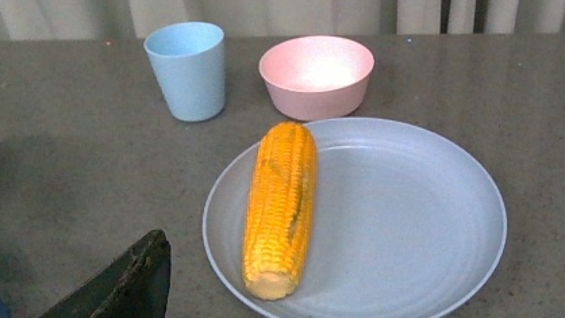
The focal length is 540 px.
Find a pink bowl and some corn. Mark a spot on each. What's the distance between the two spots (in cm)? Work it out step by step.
Pink bowl: pixel (315, 75), depth ≈ 60.3 cm
Corn: pixel (281, 209), depth ≈ 37.3 cm
Difference across the image ≈ 11.3 cm
Depth difference = 60.3 − 37.3 = 23.0 cm
Total distance = √(difference across the image² + depth difference²) = √(11.3² + 23.0²) = 25.6 cm
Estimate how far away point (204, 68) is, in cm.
51.2
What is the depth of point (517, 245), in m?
0.41
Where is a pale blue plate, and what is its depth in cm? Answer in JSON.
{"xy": [427, 223], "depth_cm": 41.7}
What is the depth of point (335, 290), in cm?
36.6
